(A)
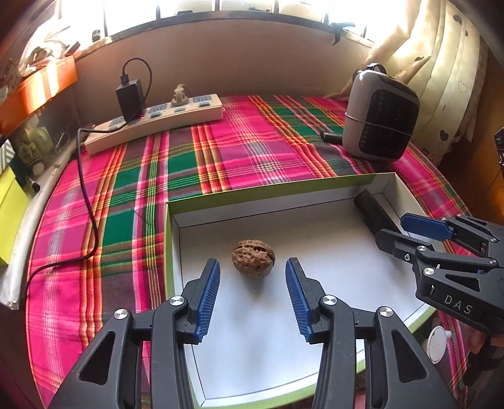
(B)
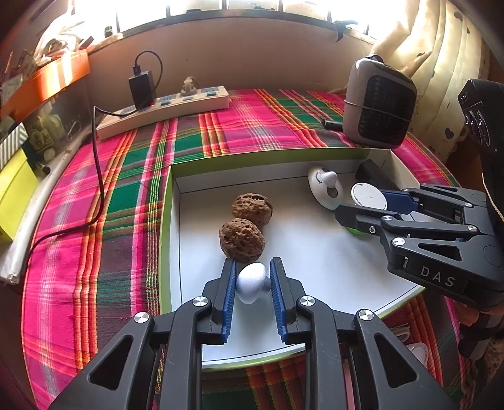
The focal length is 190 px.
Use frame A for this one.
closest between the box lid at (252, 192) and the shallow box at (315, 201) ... the box lid
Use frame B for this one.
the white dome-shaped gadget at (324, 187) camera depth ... 6.0 inches
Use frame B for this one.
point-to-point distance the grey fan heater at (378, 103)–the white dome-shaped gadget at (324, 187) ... 6.6 inches
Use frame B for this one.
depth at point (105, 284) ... 4.6 inches
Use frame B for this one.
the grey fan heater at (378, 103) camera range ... 7.3 inches
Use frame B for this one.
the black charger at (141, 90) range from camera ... 9.5 inches
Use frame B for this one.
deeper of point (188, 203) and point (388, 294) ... point (188, 203)
